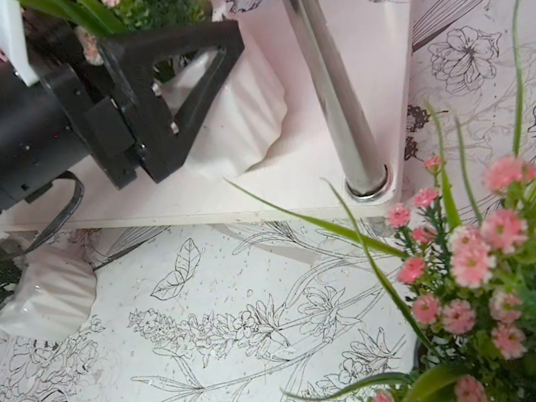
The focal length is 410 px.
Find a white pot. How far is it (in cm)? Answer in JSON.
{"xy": [49, 307], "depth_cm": 40.6}
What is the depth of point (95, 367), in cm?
41.7
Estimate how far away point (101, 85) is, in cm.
19.7
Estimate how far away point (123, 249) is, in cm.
45.7
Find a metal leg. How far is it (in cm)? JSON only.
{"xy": [367, 175], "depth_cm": 25.2}
